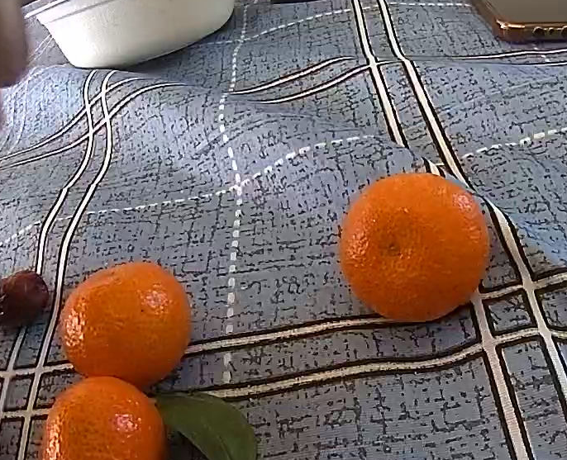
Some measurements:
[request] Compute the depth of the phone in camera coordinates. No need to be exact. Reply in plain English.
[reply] The phone sits about 248 mm away.
